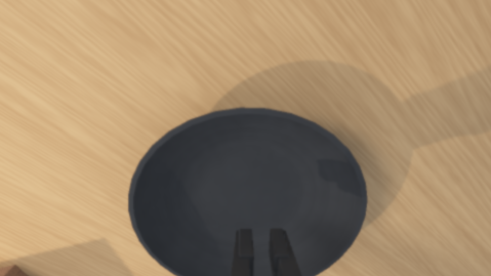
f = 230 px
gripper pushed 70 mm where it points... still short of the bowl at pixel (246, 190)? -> no
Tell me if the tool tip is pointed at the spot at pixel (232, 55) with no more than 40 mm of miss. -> no
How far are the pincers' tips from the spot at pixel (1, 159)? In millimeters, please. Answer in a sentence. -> The distance separating the spot at pixel (1, 159) from the fingertips is 177 mm.
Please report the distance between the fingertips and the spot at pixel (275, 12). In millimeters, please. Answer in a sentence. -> From the end effector fingertips to the spot at pixel (275, 12) it is 114 mm.
